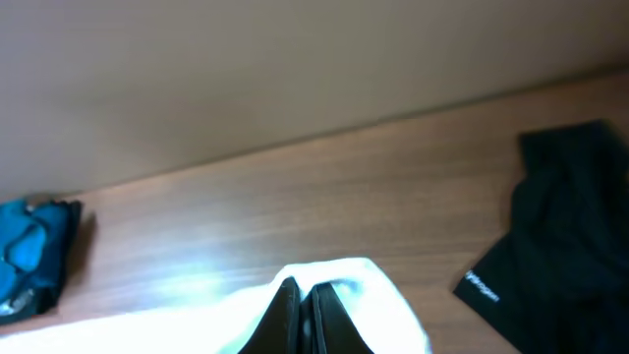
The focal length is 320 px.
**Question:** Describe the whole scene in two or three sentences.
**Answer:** A blurry view shows a brown wooden-looking surface with a plain greyish-beige area beyond it. A dark, fabric-like item with a small pale mark lies on the right, and a blue and black item sits at the left edge. Something bright white is at the bottom, with the dark tips of the gripper in front of it.

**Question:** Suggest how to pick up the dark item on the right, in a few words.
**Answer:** Pinch a fold and lift gently.

**Question:** am i right that the small white logo at 482,286 is further from camera than the surface at 289,207
True or false?
**Answer:** False

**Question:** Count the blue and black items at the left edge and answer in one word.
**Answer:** One

